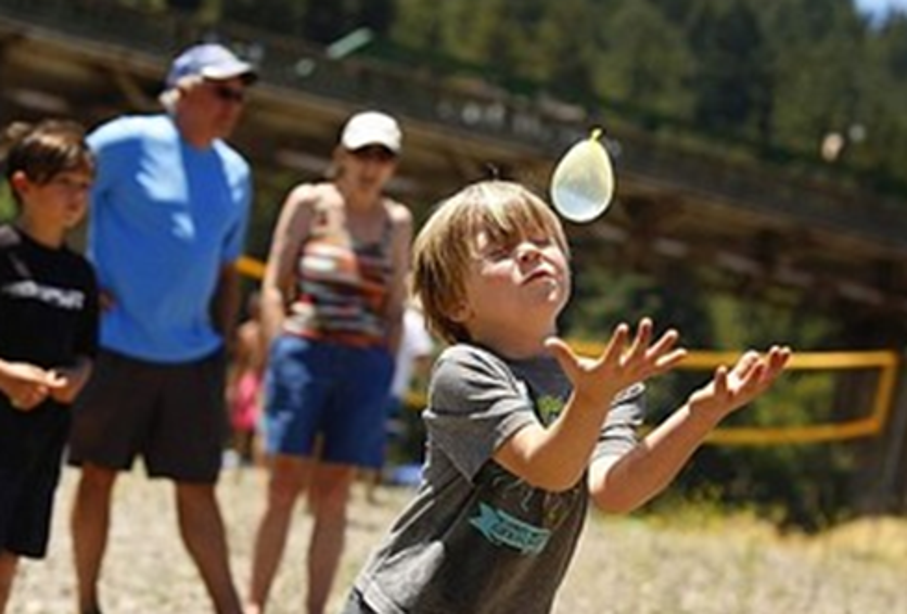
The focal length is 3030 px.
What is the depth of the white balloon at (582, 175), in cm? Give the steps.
Edge pixels: (592, 129), (592, 221)
Physical size ≈ 14.0 cm
Size in pixels = 221 − 129 = 92 px
Depth = focal length × physical size / size in pixels = 3030 × 14.0 / 92 = 461.1 cm
